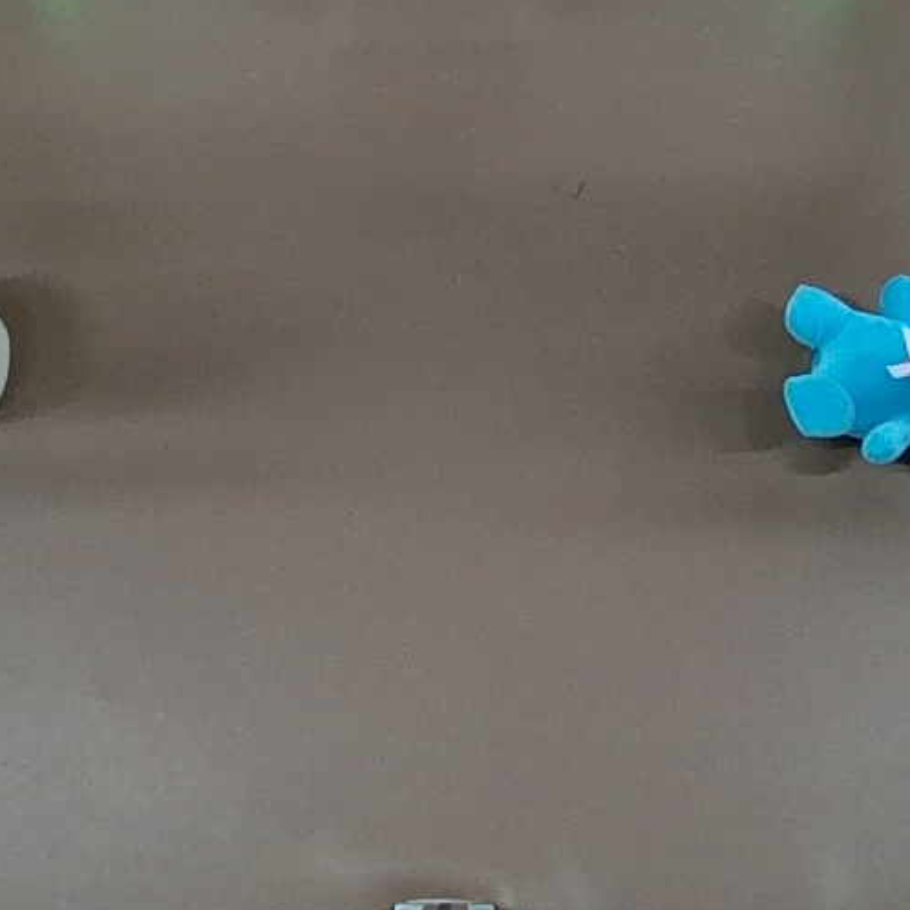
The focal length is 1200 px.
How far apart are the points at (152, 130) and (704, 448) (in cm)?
63.3
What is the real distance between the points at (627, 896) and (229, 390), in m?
0.555
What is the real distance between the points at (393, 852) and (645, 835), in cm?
20.6
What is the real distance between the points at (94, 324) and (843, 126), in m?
0.768
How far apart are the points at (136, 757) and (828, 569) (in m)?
0.618
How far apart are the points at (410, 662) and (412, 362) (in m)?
0.275
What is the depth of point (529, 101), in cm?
123.3
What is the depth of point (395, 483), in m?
1.096
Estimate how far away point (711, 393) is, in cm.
111.4
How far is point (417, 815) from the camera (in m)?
0.990
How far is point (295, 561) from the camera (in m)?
1.073
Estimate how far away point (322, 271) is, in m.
1.169
